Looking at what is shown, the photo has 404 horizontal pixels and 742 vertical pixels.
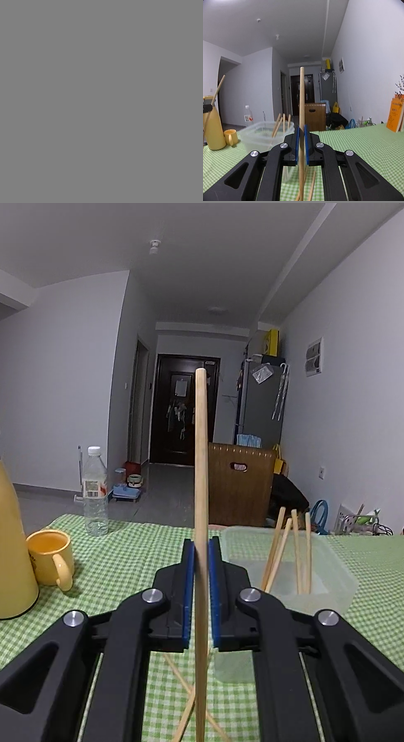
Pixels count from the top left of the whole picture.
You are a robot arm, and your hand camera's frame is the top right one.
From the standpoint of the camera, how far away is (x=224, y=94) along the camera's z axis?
300.2cm

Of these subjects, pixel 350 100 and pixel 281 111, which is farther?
pixel 281 111

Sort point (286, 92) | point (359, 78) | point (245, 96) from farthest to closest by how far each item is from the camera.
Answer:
point (286, 92), point (245, 96), point (359, 78)

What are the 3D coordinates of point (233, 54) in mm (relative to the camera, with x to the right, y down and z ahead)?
(-2491, -1663, 2442)

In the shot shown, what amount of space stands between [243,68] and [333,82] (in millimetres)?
3279

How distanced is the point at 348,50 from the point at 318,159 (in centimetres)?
207.6

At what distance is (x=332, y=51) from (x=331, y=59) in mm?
438

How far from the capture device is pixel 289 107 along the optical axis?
4601 mm

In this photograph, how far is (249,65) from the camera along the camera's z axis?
2.837 meters

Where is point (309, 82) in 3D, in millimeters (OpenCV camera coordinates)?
(300, -955, 4873)

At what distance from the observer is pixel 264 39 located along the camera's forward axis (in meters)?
2.238

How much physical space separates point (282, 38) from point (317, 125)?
256.4 cm

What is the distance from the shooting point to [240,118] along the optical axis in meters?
2.941

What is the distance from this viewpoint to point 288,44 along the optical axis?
8.939ft

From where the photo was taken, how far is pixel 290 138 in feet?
0.307

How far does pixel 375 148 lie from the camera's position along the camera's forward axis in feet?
1.057

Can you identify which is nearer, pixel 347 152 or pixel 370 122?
pixel 347 152
